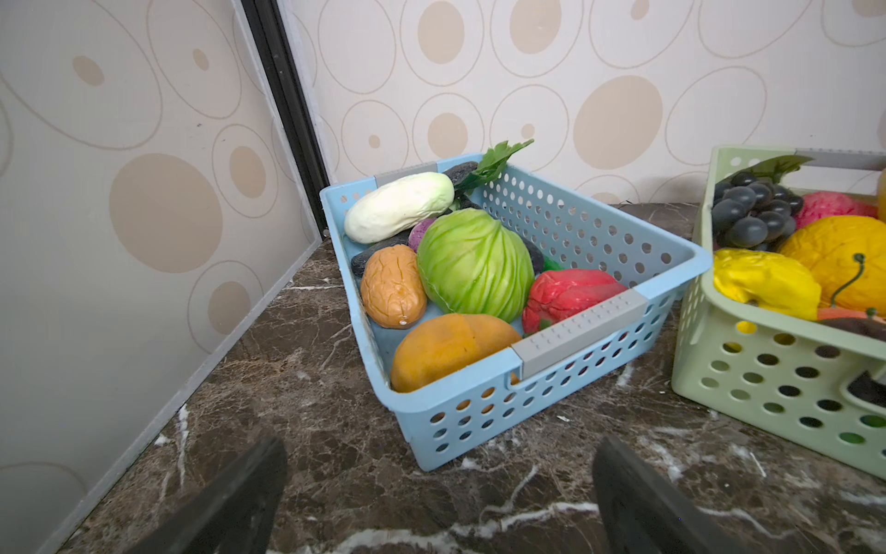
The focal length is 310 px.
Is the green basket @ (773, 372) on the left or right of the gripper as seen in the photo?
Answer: Looks like right.
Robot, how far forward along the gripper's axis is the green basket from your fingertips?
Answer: Looks like 61 millimeters.
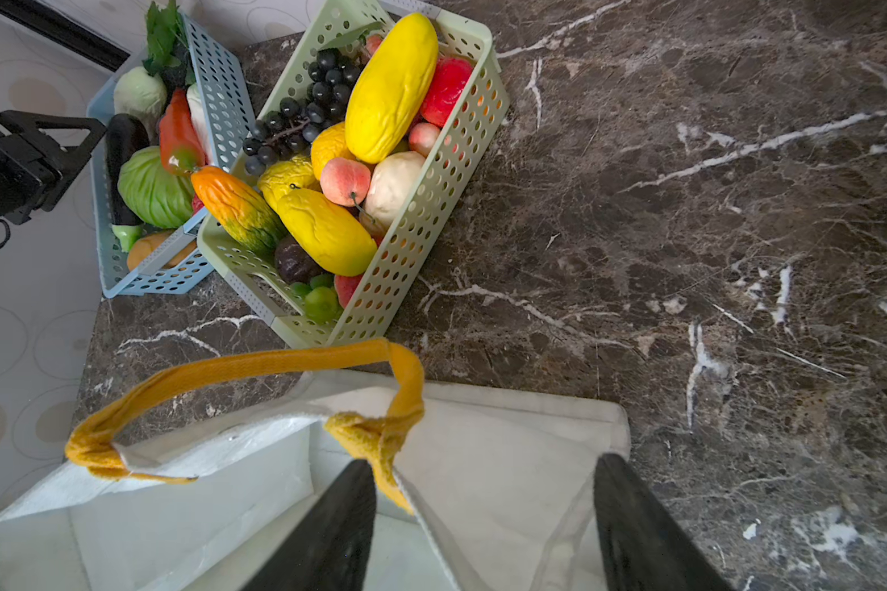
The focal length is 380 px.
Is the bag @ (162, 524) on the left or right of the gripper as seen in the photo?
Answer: Looks like left.
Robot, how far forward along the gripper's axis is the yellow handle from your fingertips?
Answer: Looks like 31 millimeters.
